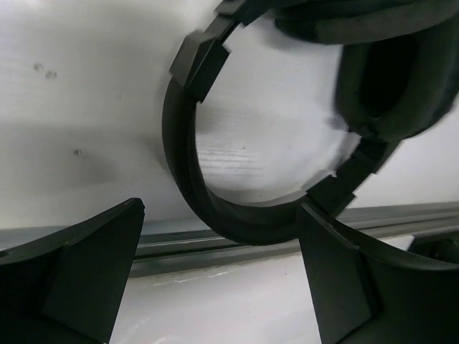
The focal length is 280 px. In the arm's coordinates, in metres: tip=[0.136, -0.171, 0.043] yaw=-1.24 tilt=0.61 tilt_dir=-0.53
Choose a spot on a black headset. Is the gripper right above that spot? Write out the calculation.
Black headset: pixel (397, 82)
Spot straight below the gripper: (212, 199)
Error right in the image: about 0.120 m
Error up in the image: about 0.055 m
Image right, in the arm's axes = (cos(yaw), sin(yaw)) = (cos(-1.24), sin(-1.24)) = (0.325, -0.946)
Image up, in the arm's axes = (-sin(yaw), cos(yaw)) = (0.946, 0.325)
Move = error right * image right + error up * image up = 0.120 * (0.325, -0.946) + 0.055 * (0.946, 0.325) = (0.091, -0.096) m
New position = tip + move = (0.136, -0.171) + (0.091, -0.096) = (0.227, -0.267) m
Distance to move = sqrt(0.091^2 + (-0.096)^2) = 0.132 m
Lined up (within 0.02 m)? 0.132 >= 0.02, so no
